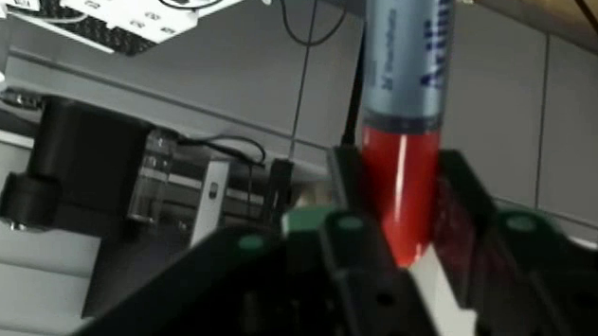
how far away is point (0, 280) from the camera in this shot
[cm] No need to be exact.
It's 187 centimetres away.
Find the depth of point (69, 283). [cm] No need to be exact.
196 centimetres.
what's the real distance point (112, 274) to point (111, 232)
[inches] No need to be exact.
roughly 8 inches
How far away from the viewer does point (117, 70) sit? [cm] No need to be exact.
Point (117, 70) sits about 165 centimetres away.
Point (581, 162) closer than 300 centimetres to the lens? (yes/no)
Yes.
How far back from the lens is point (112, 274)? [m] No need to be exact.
Maybe 1.85 metres.
